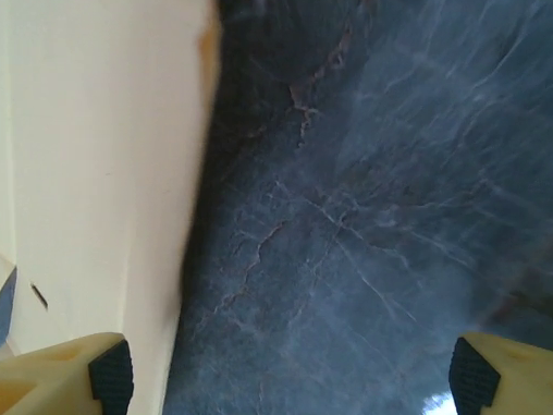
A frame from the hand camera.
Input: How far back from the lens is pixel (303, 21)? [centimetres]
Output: 10.3 cm
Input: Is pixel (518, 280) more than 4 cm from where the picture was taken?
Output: yes
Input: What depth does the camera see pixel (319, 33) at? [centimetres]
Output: 10.1 cm
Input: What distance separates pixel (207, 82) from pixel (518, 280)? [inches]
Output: 3.7 in
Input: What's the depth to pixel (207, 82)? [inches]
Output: 4.8 in
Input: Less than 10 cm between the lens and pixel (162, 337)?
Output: no
